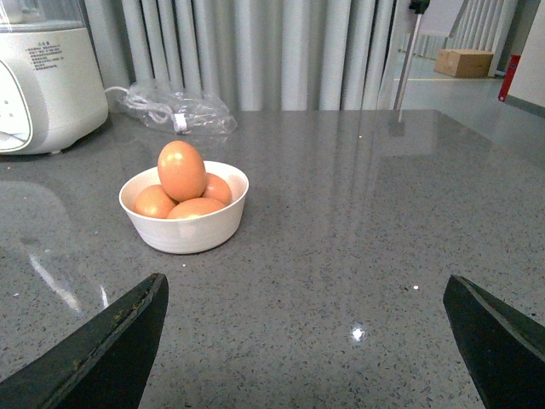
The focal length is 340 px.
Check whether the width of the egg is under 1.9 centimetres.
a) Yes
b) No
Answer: b
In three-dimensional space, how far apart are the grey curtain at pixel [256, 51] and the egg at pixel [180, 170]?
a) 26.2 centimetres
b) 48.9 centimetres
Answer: b
